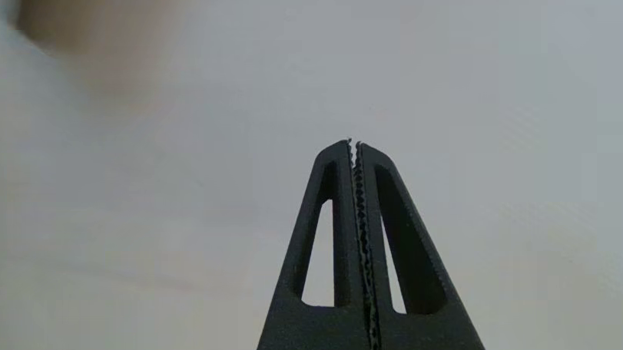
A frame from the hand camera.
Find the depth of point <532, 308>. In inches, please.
About 6.5 inches
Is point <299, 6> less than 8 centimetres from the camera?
No
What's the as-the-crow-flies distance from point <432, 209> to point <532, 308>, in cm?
About 4.6 centimetres
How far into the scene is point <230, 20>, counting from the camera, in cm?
About 17.9 centimetres
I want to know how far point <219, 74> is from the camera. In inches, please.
About 7.5 inches
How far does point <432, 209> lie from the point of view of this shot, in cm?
About 16.9 centimetres
